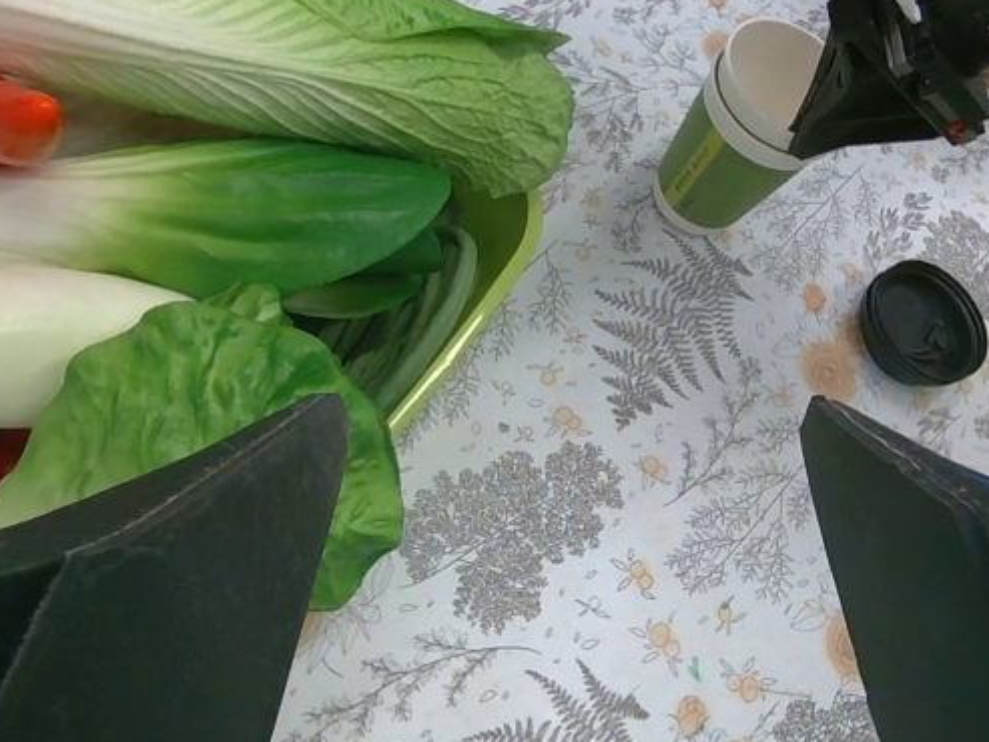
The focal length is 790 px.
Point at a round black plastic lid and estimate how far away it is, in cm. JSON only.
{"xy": [921, 321], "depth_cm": 55.7}
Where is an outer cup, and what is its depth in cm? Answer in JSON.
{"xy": [729, 157], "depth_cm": 45.4}
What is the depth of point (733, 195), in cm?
48.3
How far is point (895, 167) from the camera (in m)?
0.64
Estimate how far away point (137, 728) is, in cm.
8.1
